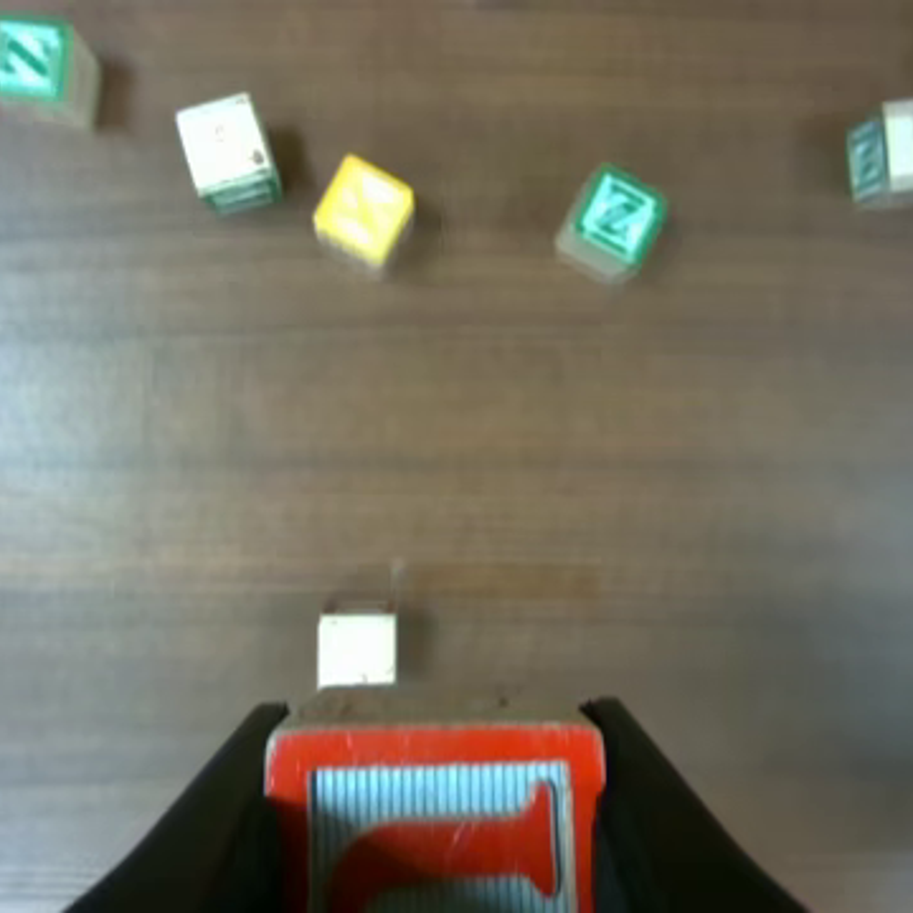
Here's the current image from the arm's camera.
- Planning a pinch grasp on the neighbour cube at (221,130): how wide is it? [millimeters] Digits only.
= 31
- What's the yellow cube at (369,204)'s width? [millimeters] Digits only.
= 32
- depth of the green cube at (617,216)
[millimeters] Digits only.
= 322
